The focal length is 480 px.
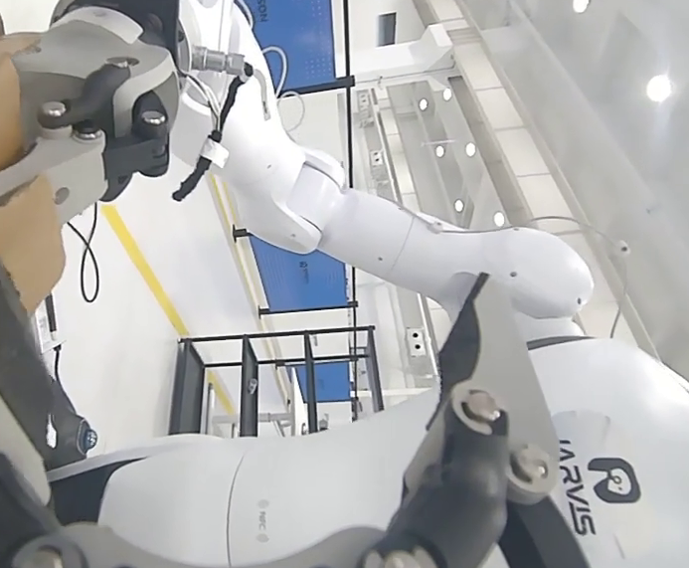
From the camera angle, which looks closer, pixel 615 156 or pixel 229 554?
pixel 229 554

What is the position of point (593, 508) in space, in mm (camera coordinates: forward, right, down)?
(372, 169, 154)

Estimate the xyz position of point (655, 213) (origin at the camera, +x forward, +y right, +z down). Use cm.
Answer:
(454.1, 258.5, -60.2)

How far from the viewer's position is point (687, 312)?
446.1 centimetres

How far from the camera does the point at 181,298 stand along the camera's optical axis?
2770mm

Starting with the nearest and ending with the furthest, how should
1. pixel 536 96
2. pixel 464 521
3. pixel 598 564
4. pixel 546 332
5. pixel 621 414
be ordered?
1. pixel 464 521
2. pixel 598 564
3. pixel 621 414
4. pixel 546 332
5. pixel 536 96

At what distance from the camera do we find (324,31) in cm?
297.1

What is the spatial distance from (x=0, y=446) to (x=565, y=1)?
5.99 metres

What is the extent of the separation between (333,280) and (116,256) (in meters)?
2.60

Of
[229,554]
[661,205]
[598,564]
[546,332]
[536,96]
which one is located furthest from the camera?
[536,96]

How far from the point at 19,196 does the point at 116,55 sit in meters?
0.09

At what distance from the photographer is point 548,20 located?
5.12 meters

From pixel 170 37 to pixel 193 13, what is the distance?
3.1 cm

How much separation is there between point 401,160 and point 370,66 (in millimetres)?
1245

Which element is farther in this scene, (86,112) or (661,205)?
(661,205)

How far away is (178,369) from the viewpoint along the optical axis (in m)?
2.62

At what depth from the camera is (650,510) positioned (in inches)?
14.76

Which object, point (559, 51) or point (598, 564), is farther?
point (559, 51)

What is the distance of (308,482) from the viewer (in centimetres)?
48.2

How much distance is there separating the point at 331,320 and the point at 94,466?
3.95 m

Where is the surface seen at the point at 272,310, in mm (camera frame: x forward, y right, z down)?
(4519, -670, 257)

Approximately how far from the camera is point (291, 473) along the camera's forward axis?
0.49 m

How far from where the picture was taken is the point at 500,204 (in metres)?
5.76
